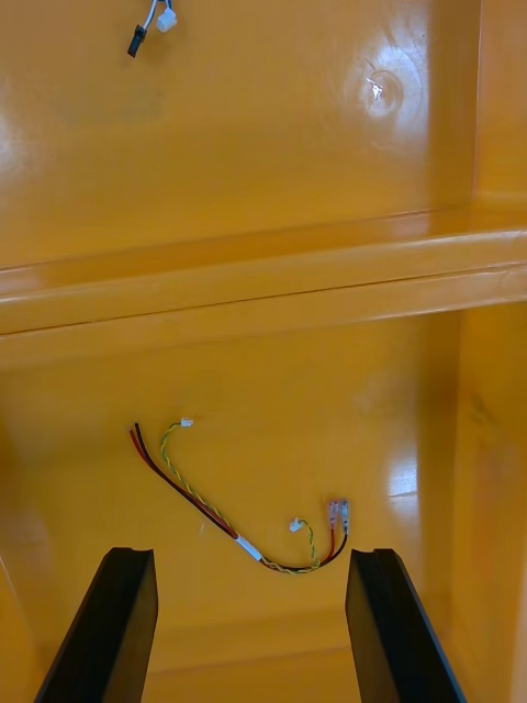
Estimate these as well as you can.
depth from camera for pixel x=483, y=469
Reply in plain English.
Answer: Pixel x=483, y=469 is at a depth of 0.249 m.
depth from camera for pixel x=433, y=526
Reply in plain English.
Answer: Pixel x=433, y=526 sits 0.292 m from the camera.
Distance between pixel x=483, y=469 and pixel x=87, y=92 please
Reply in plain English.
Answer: The direct distance between pixel x=483, y=469 and pixel x=87, y=92 works out to 0.286 m.
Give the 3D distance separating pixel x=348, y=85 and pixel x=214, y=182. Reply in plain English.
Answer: Taking depth into account, pixel x=348, y=85 and pixel x=214, y=182 are 0.078 m apart.
